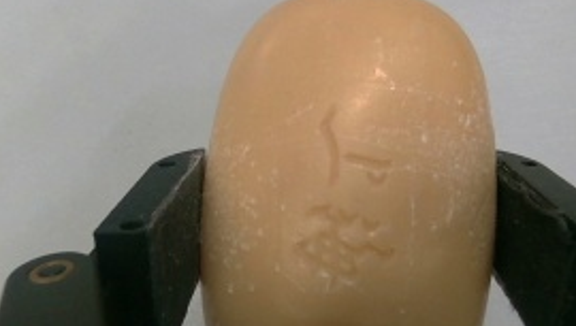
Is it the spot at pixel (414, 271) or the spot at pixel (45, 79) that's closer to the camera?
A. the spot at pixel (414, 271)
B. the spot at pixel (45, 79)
A
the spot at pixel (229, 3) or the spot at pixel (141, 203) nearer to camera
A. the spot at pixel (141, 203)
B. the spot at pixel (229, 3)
A
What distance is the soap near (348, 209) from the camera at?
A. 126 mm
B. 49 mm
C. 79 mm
C
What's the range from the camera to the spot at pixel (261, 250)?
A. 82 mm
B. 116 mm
A
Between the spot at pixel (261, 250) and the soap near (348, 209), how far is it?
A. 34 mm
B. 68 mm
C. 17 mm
C
